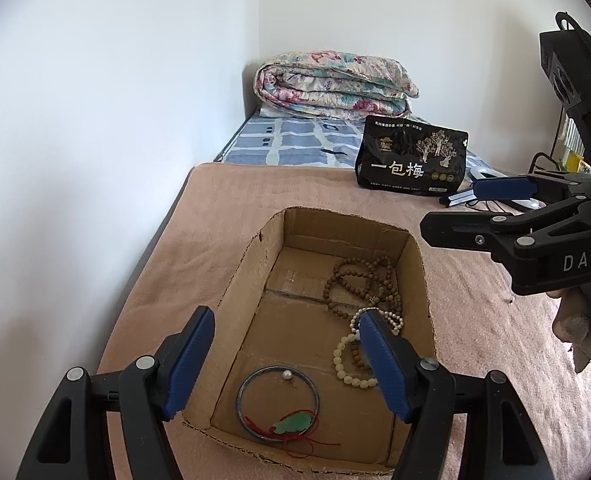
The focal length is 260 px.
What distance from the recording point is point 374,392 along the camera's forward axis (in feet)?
0.637

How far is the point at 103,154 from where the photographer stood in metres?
0.228

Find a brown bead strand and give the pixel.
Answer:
[362, 282]

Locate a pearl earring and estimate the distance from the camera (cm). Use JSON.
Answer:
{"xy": [286, 375], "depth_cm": 20.4}

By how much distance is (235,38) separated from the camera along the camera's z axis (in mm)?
698

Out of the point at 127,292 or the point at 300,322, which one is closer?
the point at 300,322

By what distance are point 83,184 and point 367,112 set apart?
1.127 meters

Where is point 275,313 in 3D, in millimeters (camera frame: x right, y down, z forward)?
(-20, 76, 262)

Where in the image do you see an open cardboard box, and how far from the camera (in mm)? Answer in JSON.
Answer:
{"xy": [267, 266], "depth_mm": 294}

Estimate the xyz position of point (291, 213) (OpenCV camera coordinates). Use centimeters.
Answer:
(-0.4, -3.3, 31.4)

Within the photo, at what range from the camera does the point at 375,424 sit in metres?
0.170

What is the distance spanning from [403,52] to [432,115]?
0.476 meters

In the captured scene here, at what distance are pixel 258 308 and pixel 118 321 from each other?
0.538ft

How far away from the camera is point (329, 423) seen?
0.568ft

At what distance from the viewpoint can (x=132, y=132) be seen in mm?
279

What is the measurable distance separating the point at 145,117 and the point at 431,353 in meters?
0.447

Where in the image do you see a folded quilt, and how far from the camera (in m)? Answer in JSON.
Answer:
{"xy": [334, 85], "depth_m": 0.962}

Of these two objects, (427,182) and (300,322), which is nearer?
(300,322)

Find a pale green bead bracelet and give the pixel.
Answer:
[343, 362]

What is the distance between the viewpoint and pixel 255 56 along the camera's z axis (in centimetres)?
110.4

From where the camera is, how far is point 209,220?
0.393 meters

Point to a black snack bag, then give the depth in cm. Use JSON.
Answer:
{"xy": [410, 161], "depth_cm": 45.7}

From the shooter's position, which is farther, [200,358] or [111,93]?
[111,93]
